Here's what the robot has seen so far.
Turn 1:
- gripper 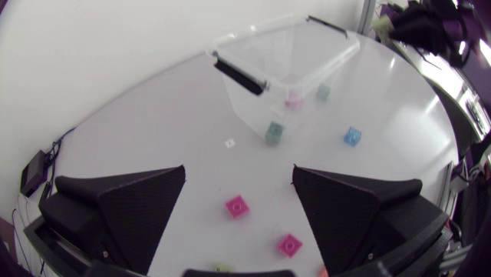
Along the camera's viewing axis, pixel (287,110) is 250 millimeters out.
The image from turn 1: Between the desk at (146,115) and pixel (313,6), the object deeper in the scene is pixel (313,6).
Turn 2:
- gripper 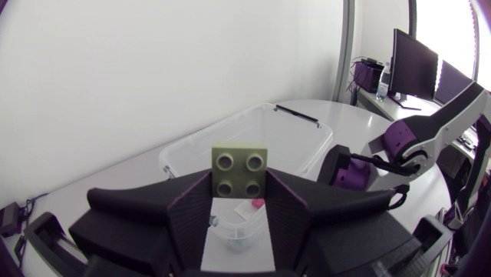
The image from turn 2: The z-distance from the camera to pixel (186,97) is 572 millimeters.
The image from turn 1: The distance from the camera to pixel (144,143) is 376 millimeters.
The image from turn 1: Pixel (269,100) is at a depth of 251 millimeters.
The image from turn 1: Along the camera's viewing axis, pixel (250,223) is 261 millimeters out.
